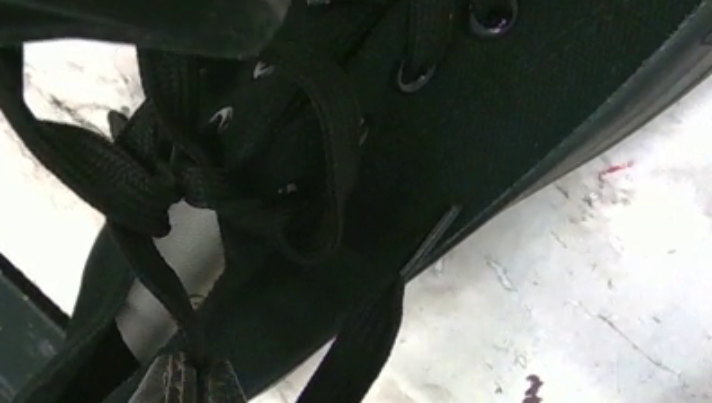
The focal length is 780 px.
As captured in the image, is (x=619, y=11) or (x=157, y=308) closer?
(x=619, y=11)

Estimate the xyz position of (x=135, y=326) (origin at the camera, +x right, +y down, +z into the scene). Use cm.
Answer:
(-5.2, 3.0, 17.9)

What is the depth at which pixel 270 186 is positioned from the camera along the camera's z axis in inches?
5.56

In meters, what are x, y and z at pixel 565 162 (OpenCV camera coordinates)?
(0.040, -0.007, 0.163)

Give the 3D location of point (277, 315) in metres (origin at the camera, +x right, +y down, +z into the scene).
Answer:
(-0.018, 0.025, 0.172)

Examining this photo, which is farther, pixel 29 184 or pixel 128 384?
pixel 29 184

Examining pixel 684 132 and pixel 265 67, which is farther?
pixel 684 132

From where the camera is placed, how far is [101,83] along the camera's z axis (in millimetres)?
234

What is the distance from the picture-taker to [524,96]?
0.154 metres

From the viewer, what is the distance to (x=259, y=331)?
0.575ft

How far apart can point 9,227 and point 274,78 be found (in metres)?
0.163

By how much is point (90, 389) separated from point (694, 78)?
5.78 inches

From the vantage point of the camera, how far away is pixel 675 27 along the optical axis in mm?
146

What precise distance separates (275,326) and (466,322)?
0.058 metres

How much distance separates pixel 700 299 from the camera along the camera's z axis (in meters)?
0.188

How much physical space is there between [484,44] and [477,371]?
0.097 metres

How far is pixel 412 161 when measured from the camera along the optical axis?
0.528ft

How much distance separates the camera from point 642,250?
190 millimetres

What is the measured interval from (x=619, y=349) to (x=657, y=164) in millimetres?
45

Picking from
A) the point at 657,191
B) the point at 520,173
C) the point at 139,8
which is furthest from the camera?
the point at 657,191

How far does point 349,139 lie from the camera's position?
0.137m

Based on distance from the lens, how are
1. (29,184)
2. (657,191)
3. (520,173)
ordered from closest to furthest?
(520,173) → (657,191) → (29,184)

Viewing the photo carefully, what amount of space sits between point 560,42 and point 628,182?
5.2cm
